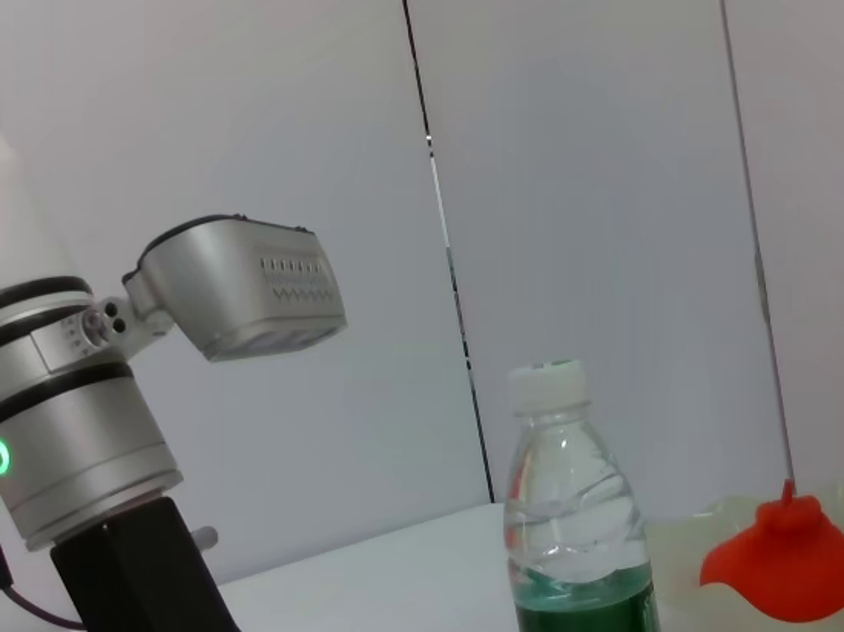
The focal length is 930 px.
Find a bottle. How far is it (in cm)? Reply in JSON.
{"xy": [583, 612], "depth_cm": 37.4}
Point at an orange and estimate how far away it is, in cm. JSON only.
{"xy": [791, 562], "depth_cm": 50.1}
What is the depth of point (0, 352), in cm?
35.0
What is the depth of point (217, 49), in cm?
85.8
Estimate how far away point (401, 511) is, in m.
0.953
